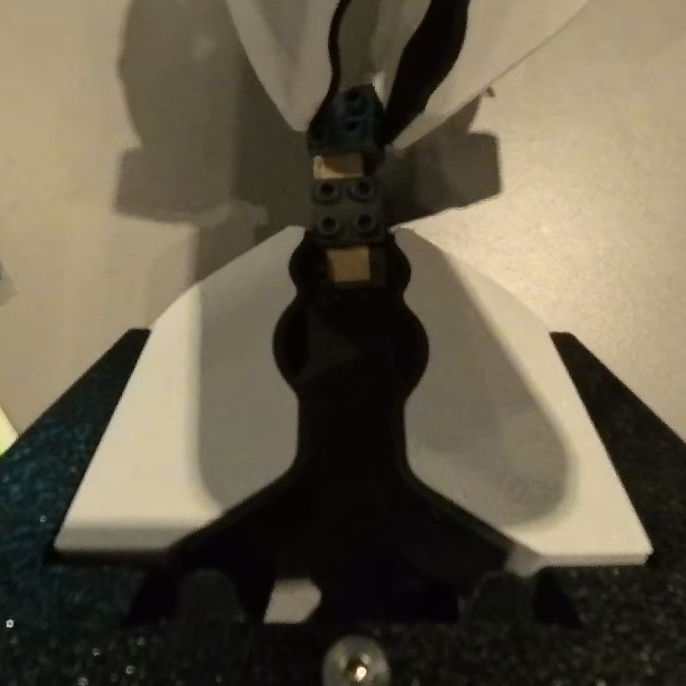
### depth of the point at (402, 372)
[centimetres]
11 centimetres

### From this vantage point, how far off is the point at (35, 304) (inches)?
6 inches

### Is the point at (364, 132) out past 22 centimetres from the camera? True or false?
false

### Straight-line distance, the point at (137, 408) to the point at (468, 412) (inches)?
2 inches

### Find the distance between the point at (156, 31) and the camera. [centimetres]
16 centimetres

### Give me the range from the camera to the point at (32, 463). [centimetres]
8 centimetres

